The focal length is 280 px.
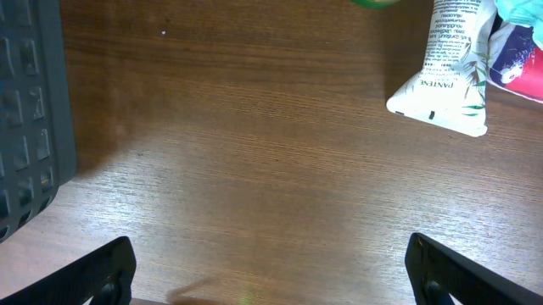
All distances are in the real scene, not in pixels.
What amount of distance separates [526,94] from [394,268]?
0.21 meters

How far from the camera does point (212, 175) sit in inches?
11.48

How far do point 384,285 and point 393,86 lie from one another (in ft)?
0.73

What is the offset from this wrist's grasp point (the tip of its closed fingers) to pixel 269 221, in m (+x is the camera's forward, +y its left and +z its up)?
(0.208, 0.002, -0.042)

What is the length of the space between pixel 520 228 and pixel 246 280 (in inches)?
11.79

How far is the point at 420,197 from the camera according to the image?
0.911 ft

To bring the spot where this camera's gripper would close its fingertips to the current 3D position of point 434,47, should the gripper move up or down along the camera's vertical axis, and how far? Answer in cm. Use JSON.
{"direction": "up", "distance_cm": 10.7}

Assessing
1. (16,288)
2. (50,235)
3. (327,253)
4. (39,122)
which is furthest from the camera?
(16,288)

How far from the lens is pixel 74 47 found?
0.26m

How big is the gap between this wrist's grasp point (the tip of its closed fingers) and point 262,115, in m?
0.18

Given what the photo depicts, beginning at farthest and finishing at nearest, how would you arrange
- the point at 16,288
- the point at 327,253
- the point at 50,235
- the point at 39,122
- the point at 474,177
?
the point at 16,288 > the point at 50,235 > the point at 327,253 > the point at 474,177 > the point at 39,122

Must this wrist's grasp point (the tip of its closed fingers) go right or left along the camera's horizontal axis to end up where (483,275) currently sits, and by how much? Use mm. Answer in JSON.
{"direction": "right", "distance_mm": 50}

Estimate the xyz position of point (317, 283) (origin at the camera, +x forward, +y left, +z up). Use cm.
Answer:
(32.4, -5.4, -15.4)

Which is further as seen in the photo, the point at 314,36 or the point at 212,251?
the point at 212,251

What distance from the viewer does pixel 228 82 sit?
0.850ft

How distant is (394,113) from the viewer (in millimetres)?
254

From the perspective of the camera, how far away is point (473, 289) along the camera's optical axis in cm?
6.3

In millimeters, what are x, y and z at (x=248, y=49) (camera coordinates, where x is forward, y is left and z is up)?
(248, 22, 94)

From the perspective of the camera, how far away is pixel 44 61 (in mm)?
236

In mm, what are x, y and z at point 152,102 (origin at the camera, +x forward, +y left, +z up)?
(272, 119, 50)

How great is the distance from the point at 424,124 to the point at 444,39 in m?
0.09

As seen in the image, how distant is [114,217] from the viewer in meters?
0.32

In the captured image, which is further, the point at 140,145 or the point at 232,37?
the point at 140,145

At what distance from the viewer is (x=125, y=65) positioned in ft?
0.86

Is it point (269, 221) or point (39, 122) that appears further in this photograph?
point (269, 221)

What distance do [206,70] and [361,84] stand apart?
14.3 centimetres

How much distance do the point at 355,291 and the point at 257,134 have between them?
8.61 inches
